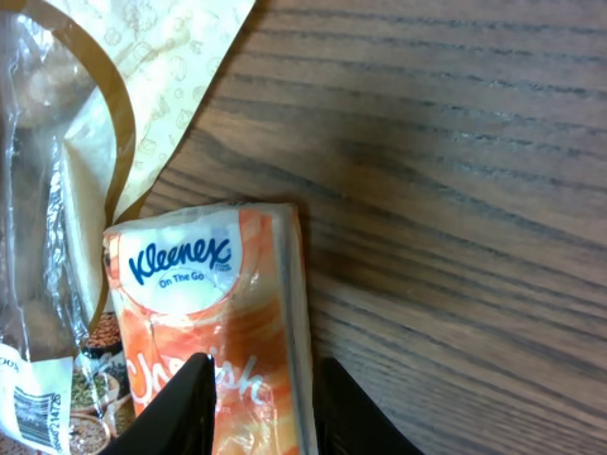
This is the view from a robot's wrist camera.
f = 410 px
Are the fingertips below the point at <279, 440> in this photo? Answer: no
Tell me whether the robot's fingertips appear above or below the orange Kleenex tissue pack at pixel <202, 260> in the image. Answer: below
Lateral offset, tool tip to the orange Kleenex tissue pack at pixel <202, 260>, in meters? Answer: 0.016 meters to the left
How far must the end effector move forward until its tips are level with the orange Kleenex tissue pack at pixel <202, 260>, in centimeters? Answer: ~1.6 centimeters
